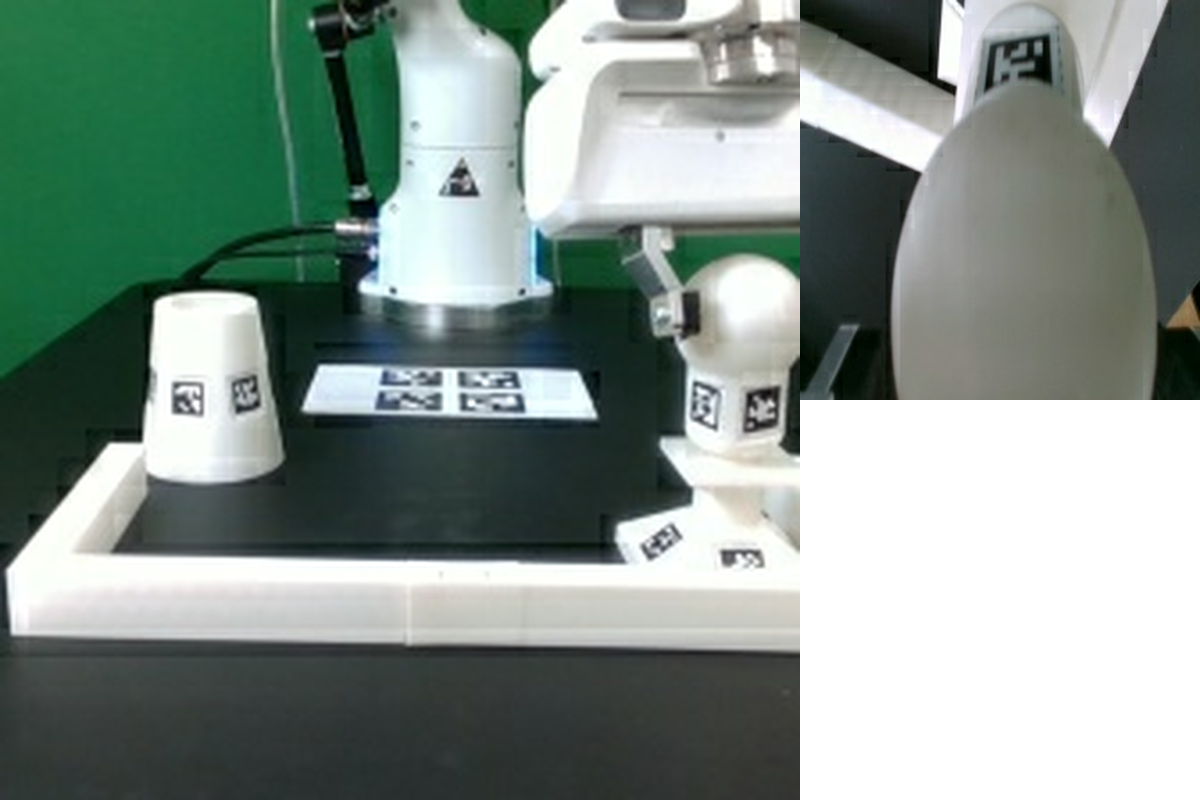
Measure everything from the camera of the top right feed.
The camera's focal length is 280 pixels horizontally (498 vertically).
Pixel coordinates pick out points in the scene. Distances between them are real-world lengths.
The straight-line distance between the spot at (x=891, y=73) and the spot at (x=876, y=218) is 4 inches.
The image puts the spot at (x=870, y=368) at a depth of 3 inches.
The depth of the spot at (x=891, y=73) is 7 inches.
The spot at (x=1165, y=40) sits 7 inches from the camera.
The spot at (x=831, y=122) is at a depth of 7 inches.
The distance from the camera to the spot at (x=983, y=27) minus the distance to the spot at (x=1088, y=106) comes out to -2 inches.
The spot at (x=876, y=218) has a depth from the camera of 9 inches.
